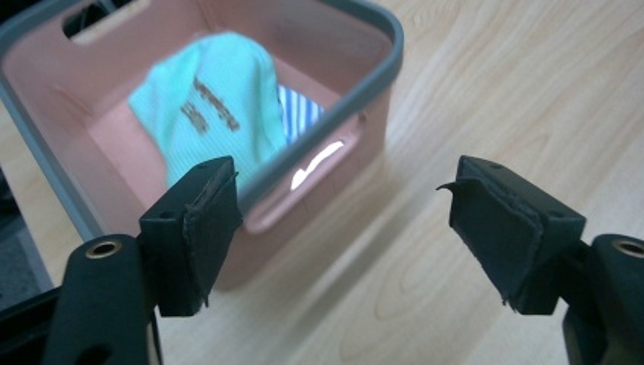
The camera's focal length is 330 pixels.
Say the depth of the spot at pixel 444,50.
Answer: 29.0 cm or so.
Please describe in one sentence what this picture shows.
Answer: A pink bin with a grey rim, holding a mint-green cloth and a blue-and-white striped item, stands on a light wood-grain surface, with two black gripper jaws in the foreground.
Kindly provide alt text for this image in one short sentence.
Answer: Black gripper jaws above a wooden surface, beside a pink bin containing fabric.
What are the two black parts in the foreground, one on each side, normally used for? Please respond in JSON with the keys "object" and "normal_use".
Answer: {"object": "gripper jaws", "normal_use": "grasping and holding objects"}
